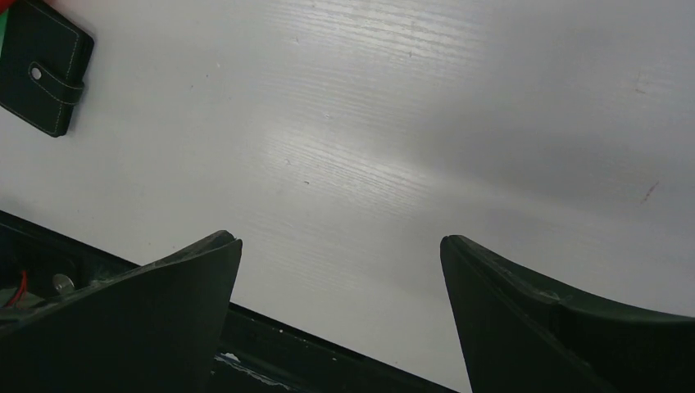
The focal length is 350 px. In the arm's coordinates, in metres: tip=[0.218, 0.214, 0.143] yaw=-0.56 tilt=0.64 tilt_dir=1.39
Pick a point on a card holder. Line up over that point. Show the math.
Card holder: at (47, 45)
Where the gripper would land: (386, 172)
Gap right in the image ≈ -0.290 m
Gap up in the image ≈ 0.095 m
Image right, in the arm's axes = (cos(yaw), sin(yaw)) = (cos(-0.56), sin(-0.56)) = (0.847, -0.531)
Image up, in the arm's axes = (-sin(yaw), cos(yaw)) = (0.531, 0.847)
Move = gap right × image right + gap up × image up = -0.290 × (0.847, -0.531) + 0.095 × (0.531, 0.847) = (-0.195, 0.234) m
New position = tip + move = (0.218, 0.214) + (-0.195, 0.234) = (0.023, 0.448) m
Length of the move = √((-0.195)² + 0.234²) = 0.305 m
Lined up before the move (within 0.02 m)? 0.305 ≥ 0.02, so no
